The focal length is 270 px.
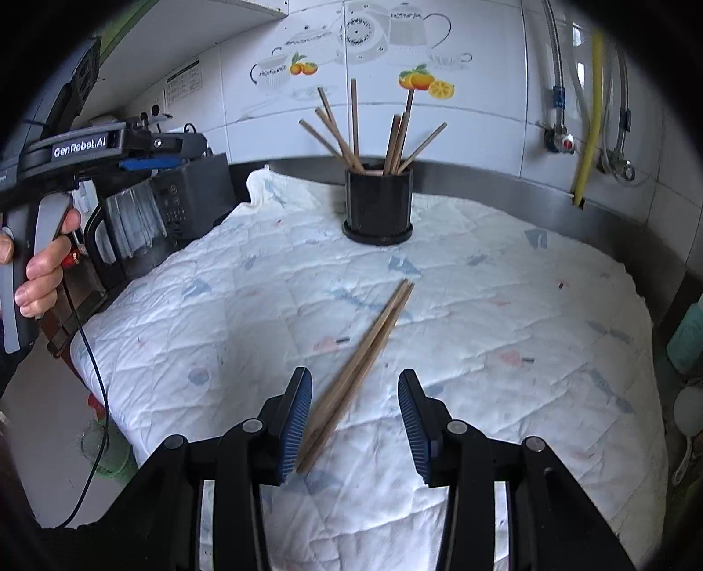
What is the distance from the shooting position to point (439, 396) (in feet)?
0.649

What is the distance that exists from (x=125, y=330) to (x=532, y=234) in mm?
646

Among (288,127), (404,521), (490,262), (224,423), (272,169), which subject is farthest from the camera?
(272,169)

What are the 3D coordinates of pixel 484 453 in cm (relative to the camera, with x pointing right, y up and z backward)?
(3.7, -4.3, -6.1)

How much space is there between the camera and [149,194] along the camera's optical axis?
371mm

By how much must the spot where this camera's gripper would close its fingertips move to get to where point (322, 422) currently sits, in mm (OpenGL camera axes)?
(-24, -51, -55)

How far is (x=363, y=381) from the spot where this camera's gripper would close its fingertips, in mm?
92

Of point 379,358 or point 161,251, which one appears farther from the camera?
point 161,251

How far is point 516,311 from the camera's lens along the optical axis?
0.276 metres

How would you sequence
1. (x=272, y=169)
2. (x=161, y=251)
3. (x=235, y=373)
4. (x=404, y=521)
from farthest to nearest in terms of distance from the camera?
1. (x=272, y=169)
2. (x=161, y=251)
3. (x=235, y=373)
4. (x=404, y=521)

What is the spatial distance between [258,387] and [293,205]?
440 mm

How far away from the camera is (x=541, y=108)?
0.286 m

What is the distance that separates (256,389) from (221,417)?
4.0cm

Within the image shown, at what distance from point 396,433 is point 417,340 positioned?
3.84 inches

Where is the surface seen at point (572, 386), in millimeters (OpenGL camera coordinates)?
(209, -79, -185)

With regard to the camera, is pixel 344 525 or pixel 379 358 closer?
pixel 344 525

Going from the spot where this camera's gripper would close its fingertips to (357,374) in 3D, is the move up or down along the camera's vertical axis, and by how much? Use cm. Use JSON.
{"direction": "down", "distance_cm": 2.3}

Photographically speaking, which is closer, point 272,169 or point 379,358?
point 379,358

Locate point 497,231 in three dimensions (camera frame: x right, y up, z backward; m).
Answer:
(0.247, 0.123, -0.405)

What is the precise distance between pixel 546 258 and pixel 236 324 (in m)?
0.465

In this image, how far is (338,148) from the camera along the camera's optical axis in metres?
0.484

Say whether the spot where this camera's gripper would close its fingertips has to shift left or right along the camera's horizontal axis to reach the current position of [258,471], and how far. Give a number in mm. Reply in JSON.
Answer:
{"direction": "left", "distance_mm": 28}

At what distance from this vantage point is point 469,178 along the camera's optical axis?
0.408 metres

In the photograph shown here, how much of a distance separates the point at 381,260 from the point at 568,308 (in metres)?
0.270

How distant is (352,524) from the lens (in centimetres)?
12.6

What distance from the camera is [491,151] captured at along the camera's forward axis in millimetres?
380

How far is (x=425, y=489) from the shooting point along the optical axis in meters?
0.142
